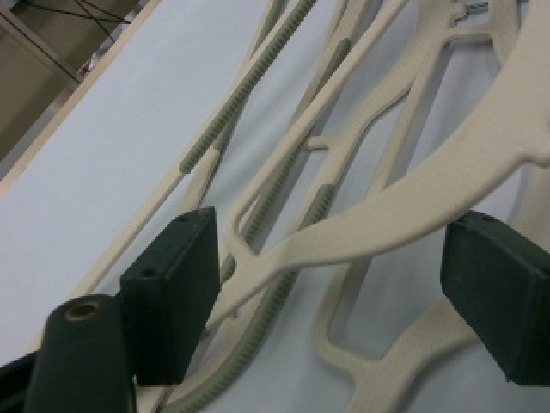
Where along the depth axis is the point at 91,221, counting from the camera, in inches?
Around 9.7 in.
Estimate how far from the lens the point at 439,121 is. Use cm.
Around 15.4 cm.
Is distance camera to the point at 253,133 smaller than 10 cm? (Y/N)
N.
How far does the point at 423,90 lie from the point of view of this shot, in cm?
Around 16.5 cm.
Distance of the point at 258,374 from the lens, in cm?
Around 13.7 cm.
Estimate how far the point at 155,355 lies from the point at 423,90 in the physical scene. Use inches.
Around 6.0 in.
